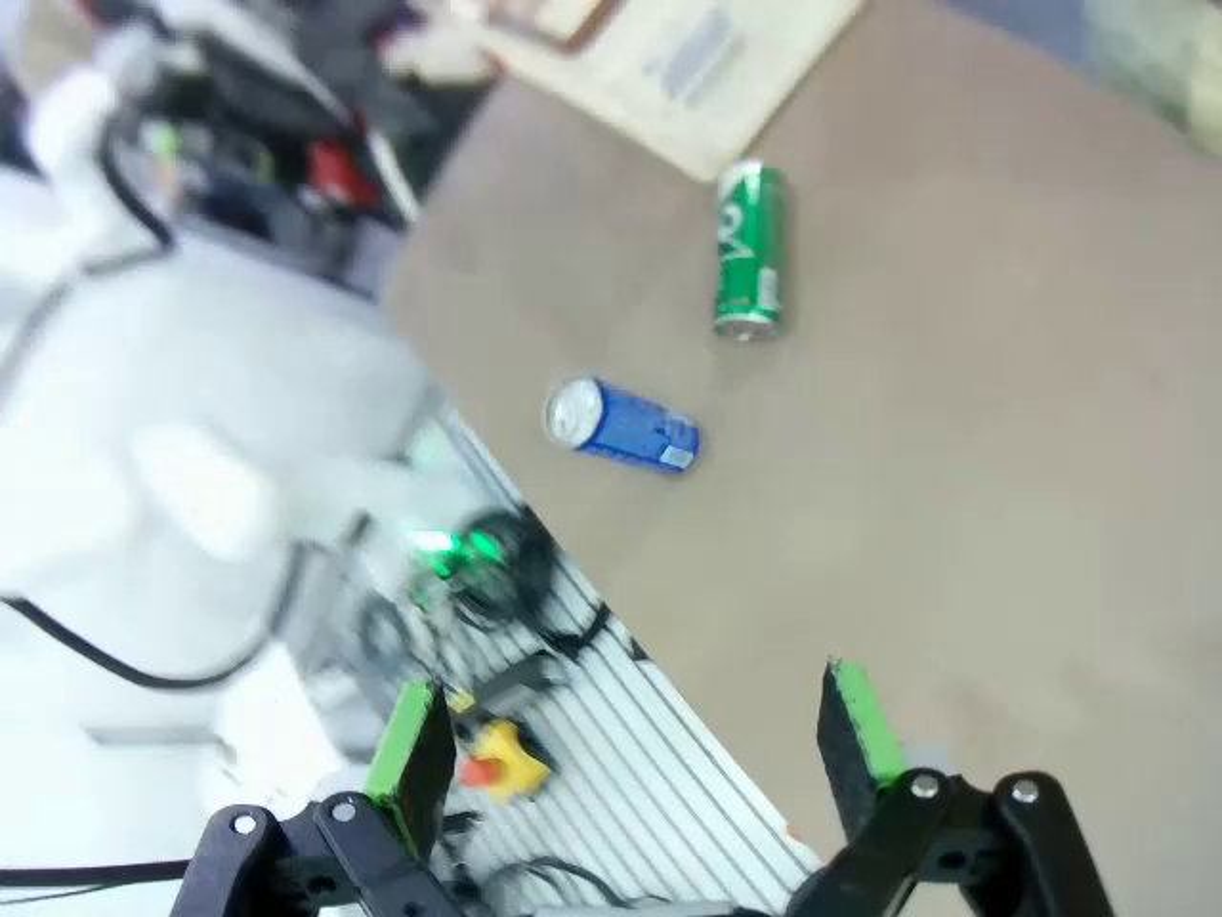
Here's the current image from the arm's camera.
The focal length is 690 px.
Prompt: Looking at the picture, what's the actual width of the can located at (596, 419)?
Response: 1.8 inches.

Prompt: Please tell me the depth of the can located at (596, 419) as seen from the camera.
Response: 17.5 inches.

